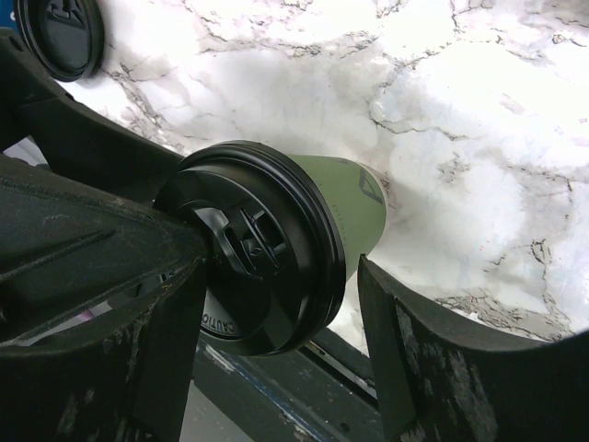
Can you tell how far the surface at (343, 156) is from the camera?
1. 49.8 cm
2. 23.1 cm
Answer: 2. 23.1 cm
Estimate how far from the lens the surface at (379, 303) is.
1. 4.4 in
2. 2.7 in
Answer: 1. 4.4 in
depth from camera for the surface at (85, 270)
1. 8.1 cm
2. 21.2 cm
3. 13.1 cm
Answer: 3. 13.1 cm
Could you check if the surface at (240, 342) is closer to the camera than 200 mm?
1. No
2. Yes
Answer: 2. Yes
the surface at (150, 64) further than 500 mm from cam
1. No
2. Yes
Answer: 1. No
